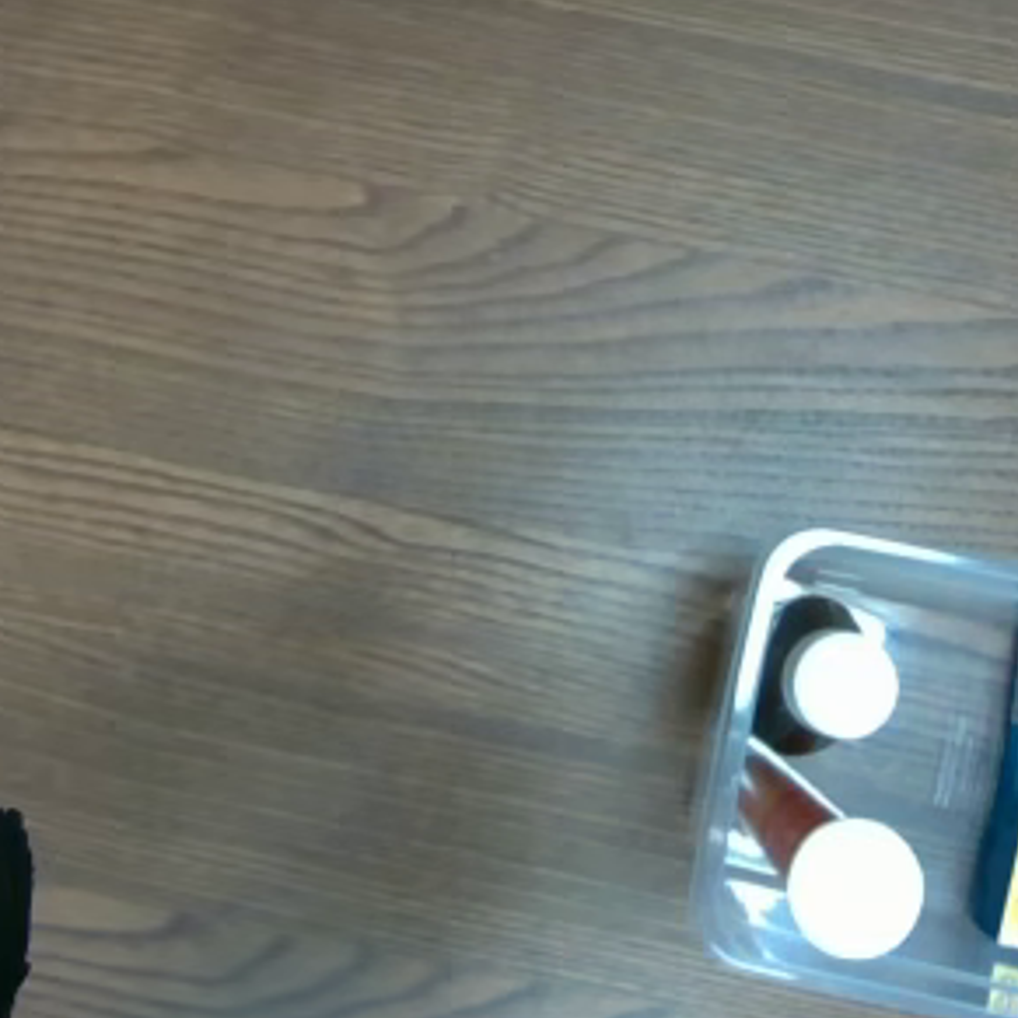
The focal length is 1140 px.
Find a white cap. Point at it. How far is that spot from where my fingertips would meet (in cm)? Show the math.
Where the fingertips would meet: pixel (558, 874), depth ≈ 9.5 cm
White cap: pixel (855, 869), depth ≈ 28.7 cm
Forward = object depth - fingertip depth = 28.7 - 9.5 = 19.2 cm
Right of the fingertips ≈ 7.3 cm
Down from the fingertips ≈ 6.7 cm
Distance = √(forward² + right² + down²) = √(19.2² + 7.3² + 6.7²) = 21.6 cm
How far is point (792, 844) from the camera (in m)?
0.30
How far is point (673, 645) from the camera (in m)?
0.43
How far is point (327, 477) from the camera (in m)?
0.43
